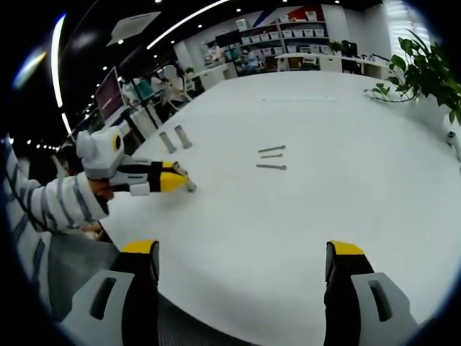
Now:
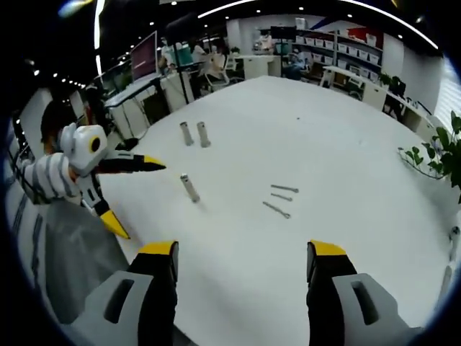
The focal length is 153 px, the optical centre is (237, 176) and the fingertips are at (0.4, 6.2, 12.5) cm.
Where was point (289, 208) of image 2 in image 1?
[282, 161]
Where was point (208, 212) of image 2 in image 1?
[206, 196]
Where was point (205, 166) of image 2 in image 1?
[193, 161]
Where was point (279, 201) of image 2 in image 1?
[271, 160]
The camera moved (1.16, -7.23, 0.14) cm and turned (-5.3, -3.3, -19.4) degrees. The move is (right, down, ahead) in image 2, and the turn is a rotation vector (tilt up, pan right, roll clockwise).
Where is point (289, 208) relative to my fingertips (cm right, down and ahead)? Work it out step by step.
In image 1: (282, 161)
Lens distortion: small
With the camera's turn undone = (282, 161) rotated by (5.3, 3.3, 19.4) degrees = (297, 164)
Shift in y = 164 - 208 = -44 px
Pixels from centre = 164 - 176 = -12 px
Depth = (focal length × move down - pixels from centre × move ahead) / shift = (153 × (-7.23) - (-12) × 0.14) / (-44) = (-1106.19 - (-1.68)) / (-44) = -1104.51 / (-44) = 25.1 cm
Right of the camera ≈ 9.1 cm
Down from the camera ≈ 5.7 cm
From the fingertips = (right, down, depth) - fingertips = (9.1, 5.7, 25.1) - (0.4, 6.2, 12.5) = (8.7, -0.5, 12.6) cm
Is that point where the fingertips would close? no
